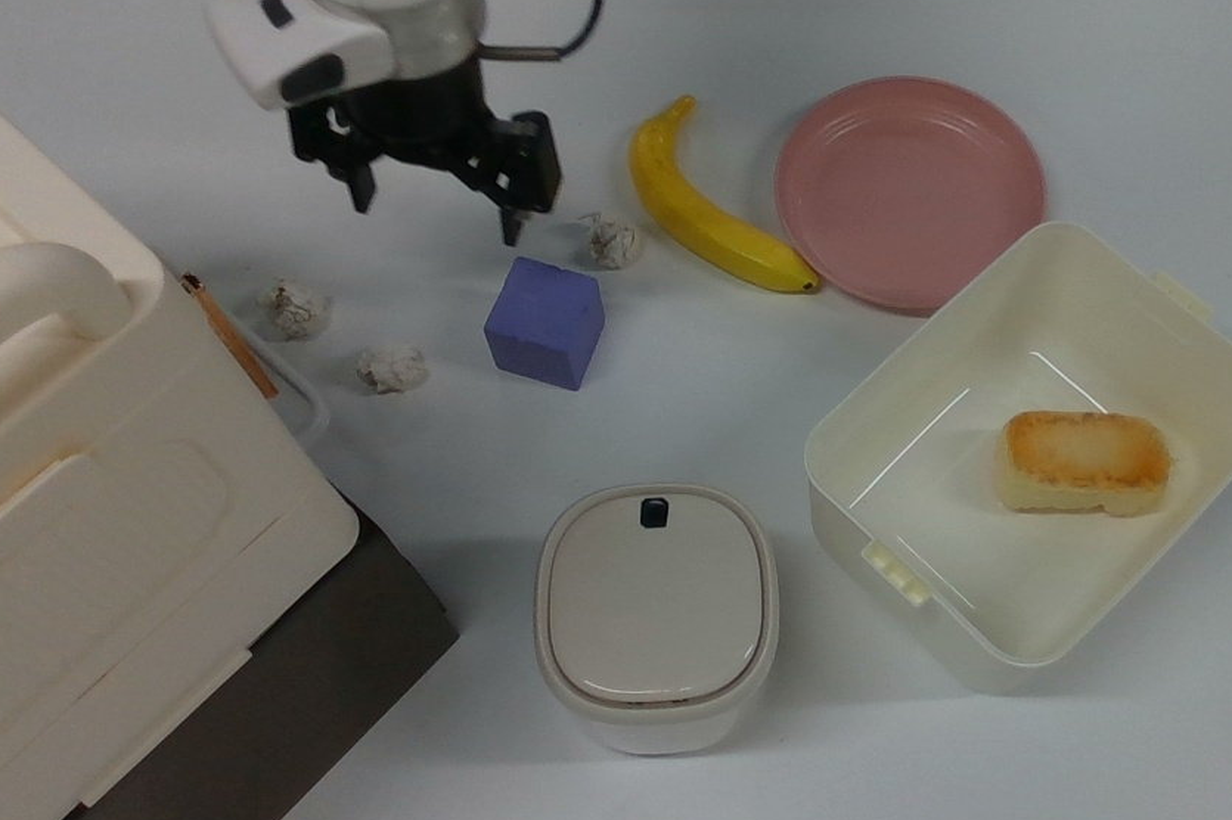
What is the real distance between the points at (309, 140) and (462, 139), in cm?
9.7
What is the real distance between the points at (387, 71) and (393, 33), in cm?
2.4
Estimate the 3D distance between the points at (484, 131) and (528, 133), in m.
0.024
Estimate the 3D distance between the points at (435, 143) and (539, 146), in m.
0.056
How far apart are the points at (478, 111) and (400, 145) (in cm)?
5.9
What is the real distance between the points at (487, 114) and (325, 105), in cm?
9.2
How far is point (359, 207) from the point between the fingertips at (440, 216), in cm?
4.8
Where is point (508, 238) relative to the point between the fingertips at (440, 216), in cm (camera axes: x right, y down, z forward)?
4.5, 1.5, -1.2
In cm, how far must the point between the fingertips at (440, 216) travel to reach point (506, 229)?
5.1
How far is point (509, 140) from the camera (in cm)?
73.3
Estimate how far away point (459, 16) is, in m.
0.634
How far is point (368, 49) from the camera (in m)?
0.622
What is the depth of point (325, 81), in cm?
63.0
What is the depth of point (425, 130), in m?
0.693
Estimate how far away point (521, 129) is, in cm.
72.9
